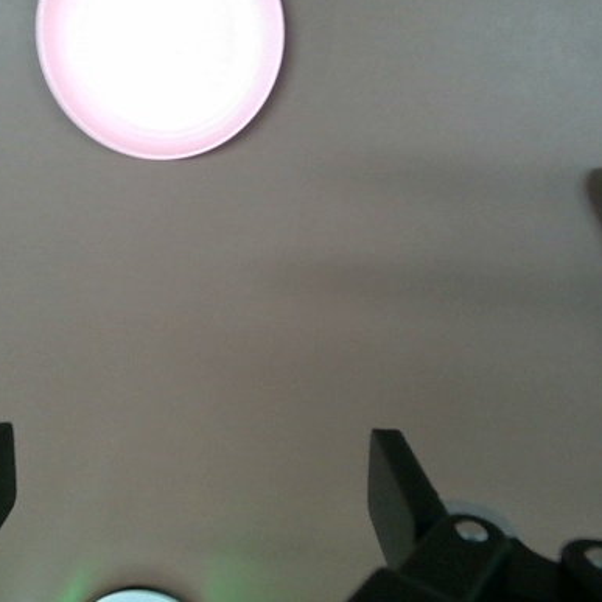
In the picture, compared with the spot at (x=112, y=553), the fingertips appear higher.
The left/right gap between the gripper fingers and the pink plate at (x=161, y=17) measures 5 centimetres left.
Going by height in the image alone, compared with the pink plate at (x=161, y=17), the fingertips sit lower.
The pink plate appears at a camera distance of 49 centimetres.
